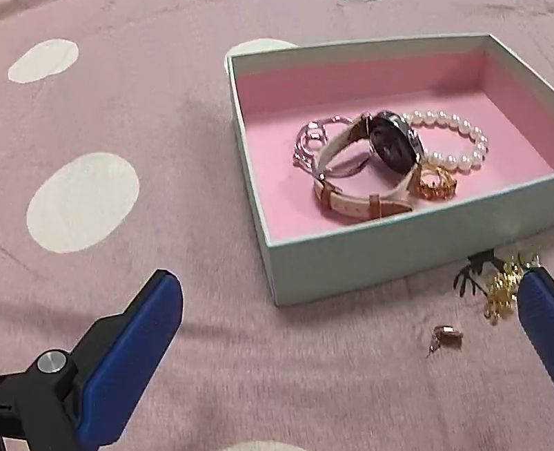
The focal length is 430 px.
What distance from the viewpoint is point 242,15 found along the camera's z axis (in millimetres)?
369

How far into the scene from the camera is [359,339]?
17.8 centimetres

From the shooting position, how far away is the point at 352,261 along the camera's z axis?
0.573 feet

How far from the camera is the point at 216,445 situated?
5.59 inches

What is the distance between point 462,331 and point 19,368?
0.651ft

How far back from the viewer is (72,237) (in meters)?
0.202

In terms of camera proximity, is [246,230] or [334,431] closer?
[334,431]

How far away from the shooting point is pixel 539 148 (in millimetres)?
245

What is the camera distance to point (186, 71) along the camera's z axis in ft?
1.007

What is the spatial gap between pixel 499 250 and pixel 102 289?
0.199 meters

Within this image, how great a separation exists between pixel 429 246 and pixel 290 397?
90mm

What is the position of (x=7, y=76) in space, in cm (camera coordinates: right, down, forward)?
(-24.0, -11.3, 29.8)

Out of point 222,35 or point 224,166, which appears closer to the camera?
point 224,166

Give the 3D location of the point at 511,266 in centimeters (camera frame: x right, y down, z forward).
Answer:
(11.9, 2.5, 19.5)

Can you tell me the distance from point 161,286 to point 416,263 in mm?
126

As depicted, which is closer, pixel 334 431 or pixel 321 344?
pixel 334 431

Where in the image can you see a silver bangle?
(309, 139)

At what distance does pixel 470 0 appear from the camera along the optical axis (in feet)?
1.304
